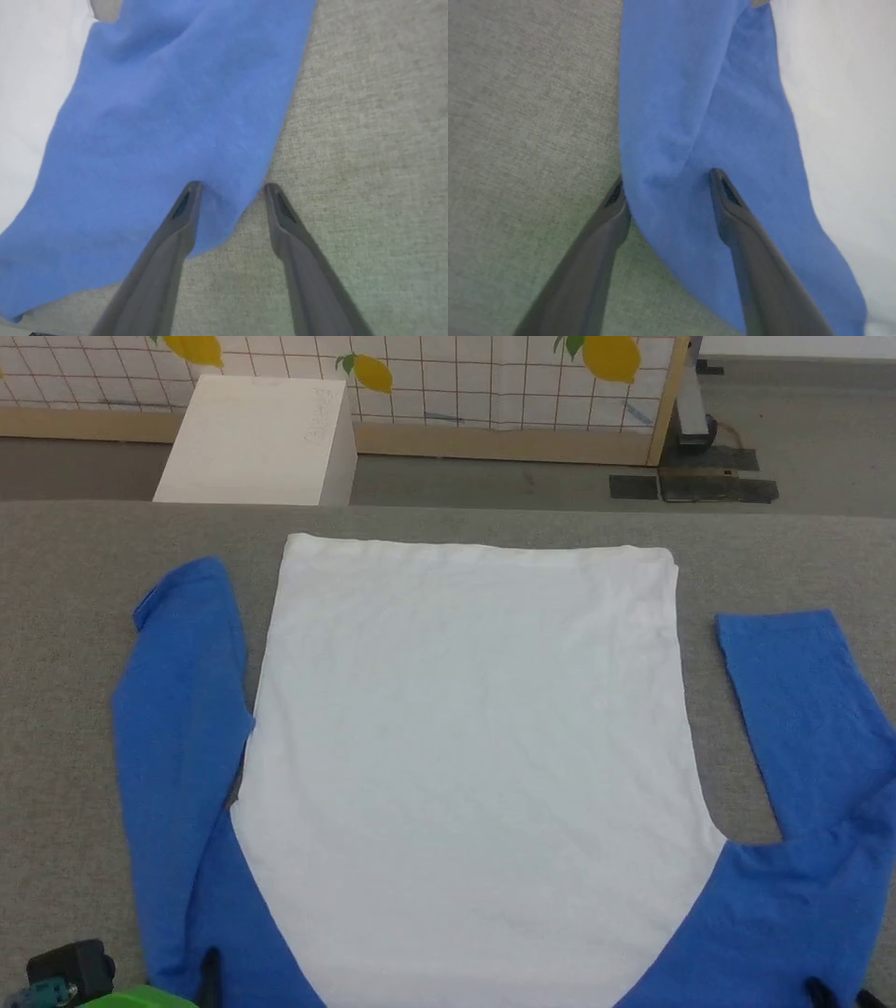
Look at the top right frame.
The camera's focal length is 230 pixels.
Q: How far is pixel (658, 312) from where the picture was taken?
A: ~10.9 centimetres
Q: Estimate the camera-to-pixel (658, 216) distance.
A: ~10.1 centimetres
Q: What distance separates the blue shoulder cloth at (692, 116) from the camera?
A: ~10.8 centimetres
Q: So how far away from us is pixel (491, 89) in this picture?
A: ~9.3 centimetres
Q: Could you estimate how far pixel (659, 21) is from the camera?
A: ~10.8 centimetres
